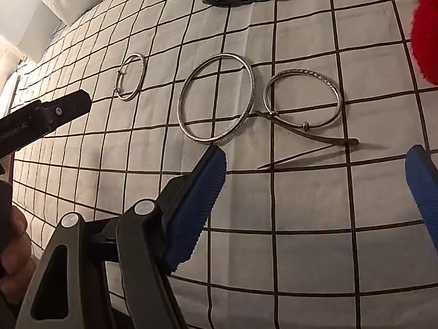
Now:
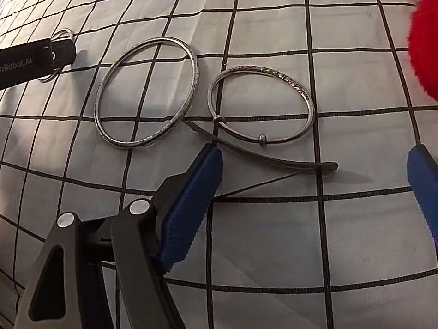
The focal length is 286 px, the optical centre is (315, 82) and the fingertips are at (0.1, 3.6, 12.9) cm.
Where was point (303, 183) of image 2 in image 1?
[336, 152]
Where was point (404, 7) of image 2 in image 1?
out of view
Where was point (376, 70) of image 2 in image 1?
[389, 61]
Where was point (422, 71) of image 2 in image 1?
[421, 62]
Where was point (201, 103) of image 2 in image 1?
[260, 103]
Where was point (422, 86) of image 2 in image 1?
[422, 74]
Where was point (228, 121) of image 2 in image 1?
[280, 114]
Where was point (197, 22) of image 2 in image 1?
[247, 36]
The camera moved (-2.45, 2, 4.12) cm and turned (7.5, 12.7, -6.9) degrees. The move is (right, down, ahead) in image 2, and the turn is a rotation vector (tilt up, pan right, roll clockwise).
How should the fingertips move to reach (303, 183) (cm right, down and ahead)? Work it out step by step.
Same point in image 1: (336, 152)
Lens distortion: small
Corrected for the turn = (336, 152) rotated by (-7.5, -12.7, 6.9) degrees = (260, 193)
Shift in x = 260 − 303 = -43 px
Pixels from centre = 260 − 315 = -55 px
Depth = (focal length × move right − pixels from centre × move ahead) ÷ shift = (286 × (-2.45) − (-55) × 4.12) ÷ (-43) = (-700.7 − (-226.6)) ÷ (-43) = -474.1 ÷ (-43) = 11.0 cm
Right of the camera ≈ -0.5 cm
Down from the camera ≈ 4.1 cm
From the fingertips = (right, down, depth) − fingertips = (-0.5, 4.1, 11.0) − (0.1, 3.6, 12.9) = (-0.6, 0.5, -1.9) cm
Would closing now pinch that exact spot? yes
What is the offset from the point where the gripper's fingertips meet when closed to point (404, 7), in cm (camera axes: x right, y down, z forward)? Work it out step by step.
Same point in image 1: out of view, so can't triangulate
Estimated depth ≈ 17.4 cm
Right of the camera ≈ 5.7 cm
Down from the camera ≈ -4.8 cm
From the fingertips = (right, down, depth) − fingertips = (5.7, -4.8, 17.4) − (0.1, 3.6, 12.9) = (5.6, -8.4, 4.5) cm
Would closing now pinch that exact spot? no
